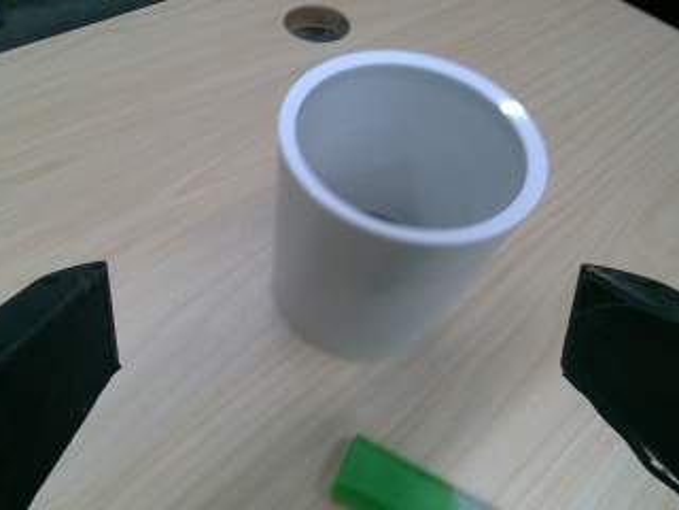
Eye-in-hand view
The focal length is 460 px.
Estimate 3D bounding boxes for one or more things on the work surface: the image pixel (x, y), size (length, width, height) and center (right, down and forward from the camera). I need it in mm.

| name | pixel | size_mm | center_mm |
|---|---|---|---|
| white cup | [402, 173] | [82, 81, 96] | [16, -12, 188] |

